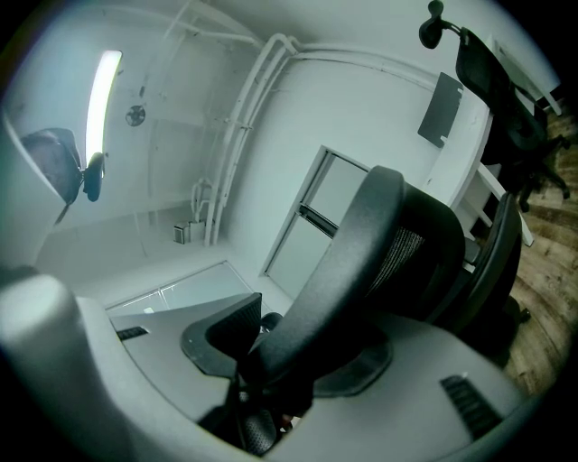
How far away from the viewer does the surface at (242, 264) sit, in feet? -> ~7.6 ft
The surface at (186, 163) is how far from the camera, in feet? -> ~5.7 ft
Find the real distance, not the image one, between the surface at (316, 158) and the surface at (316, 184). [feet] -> ~1.0 ft
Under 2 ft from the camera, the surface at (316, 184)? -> no
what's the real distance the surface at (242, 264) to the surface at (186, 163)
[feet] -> ~6.4 ft
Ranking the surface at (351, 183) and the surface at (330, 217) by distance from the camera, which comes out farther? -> the surface at (330, 217)
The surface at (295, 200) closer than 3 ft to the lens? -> no
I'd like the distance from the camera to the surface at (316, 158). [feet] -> ~4.4 ft
